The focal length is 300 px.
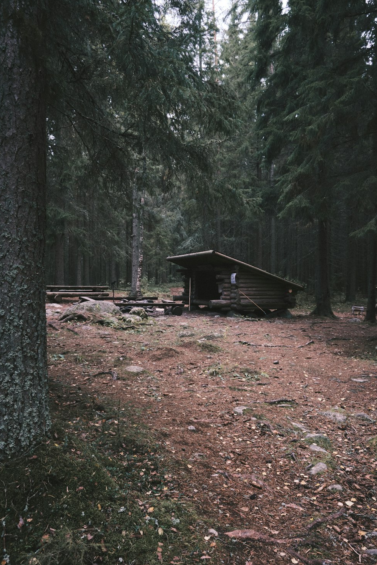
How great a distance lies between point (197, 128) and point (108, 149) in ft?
5.82

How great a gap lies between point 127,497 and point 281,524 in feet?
3.88

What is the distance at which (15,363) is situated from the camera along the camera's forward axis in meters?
2.42

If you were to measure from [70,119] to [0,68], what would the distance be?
1.59 metres

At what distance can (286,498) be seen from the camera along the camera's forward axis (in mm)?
2544

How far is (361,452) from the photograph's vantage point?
127 inches

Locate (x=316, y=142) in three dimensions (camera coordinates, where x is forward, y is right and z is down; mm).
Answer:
(8992, 3862, -4206)

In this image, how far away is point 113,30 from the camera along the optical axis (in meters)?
3.36

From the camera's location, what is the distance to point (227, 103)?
4454 millimetres

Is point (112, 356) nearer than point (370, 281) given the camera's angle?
Yes

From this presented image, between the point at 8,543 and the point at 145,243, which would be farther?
the point at 145,243

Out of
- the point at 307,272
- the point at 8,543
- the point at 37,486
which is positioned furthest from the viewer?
the point at 307,272

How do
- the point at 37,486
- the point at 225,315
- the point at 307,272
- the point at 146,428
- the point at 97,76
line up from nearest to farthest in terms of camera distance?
the point at 37,486
the point at 146,428
the point at 97,76
the point at 225,315
the point at 307,272

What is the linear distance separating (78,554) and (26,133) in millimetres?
3021

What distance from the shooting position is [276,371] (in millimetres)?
5817

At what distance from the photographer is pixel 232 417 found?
153 inches

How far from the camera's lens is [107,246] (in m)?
22.2

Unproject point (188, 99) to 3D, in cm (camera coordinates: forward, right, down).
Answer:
(339, 0, -208)

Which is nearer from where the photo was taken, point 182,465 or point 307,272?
point 182,465

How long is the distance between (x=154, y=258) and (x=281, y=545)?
26642 millimetres

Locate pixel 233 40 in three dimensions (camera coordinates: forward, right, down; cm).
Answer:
(1958, 295, -1591)

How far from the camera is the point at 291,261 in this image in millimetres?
26039

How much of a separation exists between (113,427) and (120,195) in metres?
3.66
